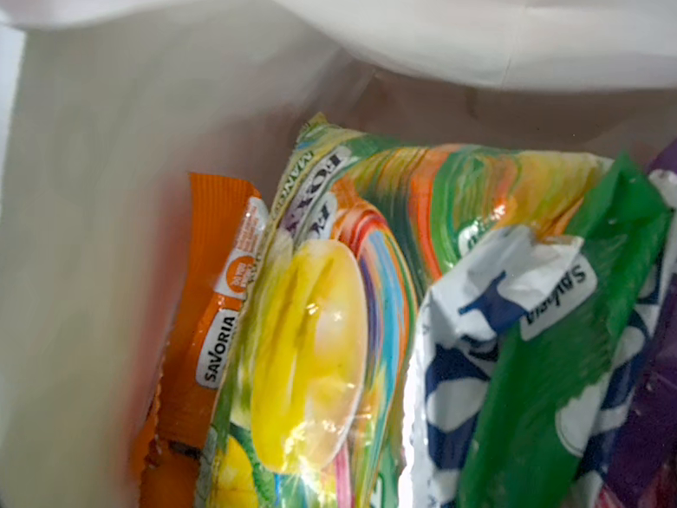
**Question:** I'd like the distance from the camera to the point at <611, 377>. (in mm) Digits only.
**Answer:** 107

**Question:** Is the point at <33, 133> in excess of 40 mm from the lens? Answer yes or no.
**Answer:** yes

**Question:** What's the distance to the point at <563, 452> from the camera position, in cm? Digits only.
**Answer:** 10.2

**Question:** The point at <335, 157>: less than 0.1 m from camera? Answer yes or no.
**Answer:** no

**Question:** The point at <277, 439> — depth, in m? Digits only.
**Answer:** 0.134

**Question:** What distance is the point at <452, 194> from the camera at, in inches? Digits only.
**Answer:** 4.6

